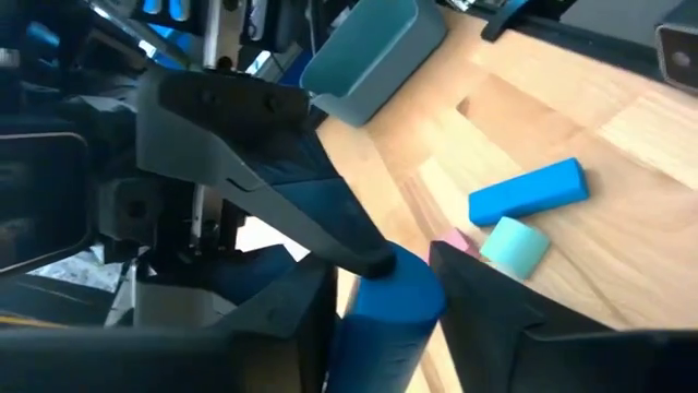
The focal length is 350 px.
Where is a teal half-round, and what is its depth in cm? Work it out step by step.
Pixel: (513, 242)
Endpoints: (491, 234), (538, 262)
Apparent size = sqrt((538 - 491)^2 + (262 - 234)^2) = 55 px
Real size: about 3.3 cm
Distance = focal length * real size / apparent size = 350 * 3.3 / 55 = 21.0 cm
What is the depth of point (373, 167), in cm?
42.1
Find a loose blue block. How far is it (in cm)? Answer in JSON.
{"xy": [528, 191], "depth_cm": 23.6}
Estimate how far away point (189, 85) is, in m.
0.101
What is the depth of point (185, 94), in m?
0.101
